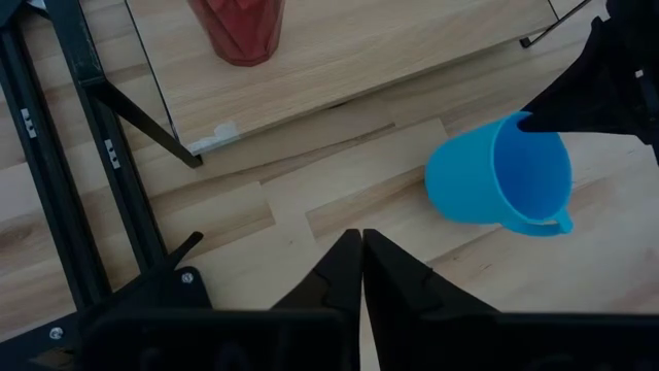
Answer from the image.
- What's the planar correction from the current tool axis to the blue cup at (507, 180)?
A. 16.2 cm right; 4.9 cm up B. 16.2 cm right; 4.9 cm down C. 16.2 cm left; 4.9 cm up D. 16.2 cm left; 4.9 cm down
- B
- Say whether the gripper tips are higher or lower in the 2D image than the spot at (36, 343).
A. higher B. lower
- A
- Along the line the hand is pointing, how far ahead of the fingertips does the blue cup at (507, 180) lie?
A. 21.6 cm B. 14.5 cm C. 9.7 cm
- A
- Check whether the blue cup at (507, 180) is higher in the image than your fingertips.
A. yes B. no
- A
